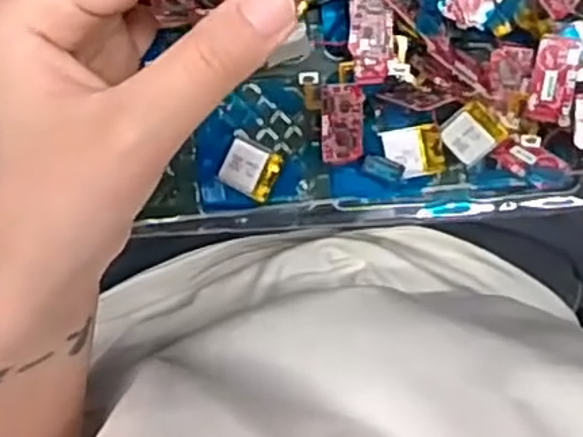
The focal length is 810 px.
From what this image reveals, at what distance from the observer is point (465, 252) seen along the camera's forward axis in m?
0.48

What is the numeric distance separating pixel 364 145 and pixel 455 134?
0.03 m

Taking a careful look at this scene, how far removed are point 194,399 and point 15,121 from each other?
13.9cm

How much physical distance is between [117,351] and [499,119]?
0.815 ft

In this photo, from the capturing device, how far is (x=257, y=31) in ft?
0.65

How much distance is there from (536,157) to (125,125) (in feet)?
0.56

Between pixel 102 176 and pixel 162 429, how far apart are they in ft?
0.38

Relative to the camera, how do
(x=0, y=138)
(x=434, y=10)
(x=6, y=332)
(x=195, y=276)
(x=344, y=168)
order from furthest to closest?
(x=195, y=276)
(x=344, y=168)
(x=434, y=10)
(x=6, y=332)
(x=0, y=138)

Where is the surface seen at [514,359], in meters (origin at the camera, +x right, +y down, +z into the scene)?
(0.079, 0.050, 0.296)

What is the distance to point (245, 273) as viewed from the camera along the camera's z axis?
1.450 ft

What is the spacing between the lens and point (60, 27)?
0.20 m

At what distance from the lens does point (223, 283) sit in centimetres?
44.5

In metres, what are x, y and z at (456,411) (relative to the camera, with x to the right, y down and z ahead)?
(0.054, 0.063, 0.273)

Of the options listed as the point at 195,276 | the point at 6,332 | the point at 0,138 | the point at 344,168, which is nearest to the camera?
the point at 0,138

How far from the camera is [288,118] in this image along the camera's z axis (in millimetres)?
303

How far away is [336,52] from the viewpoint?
287mm

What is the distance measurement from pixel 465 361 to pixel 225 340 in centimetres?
12.8

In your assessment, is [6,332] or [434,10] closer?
[6,332]

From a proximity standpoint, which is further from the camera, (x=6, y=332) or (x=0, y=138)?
(x=6, y=332)

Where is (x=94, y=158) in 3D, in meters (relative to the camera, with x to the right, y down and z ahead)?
(-0.049, -0.015, 0.198)

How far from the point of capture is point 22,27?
198 millimetres

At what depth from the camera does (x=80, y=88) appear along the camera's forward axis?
204 mm
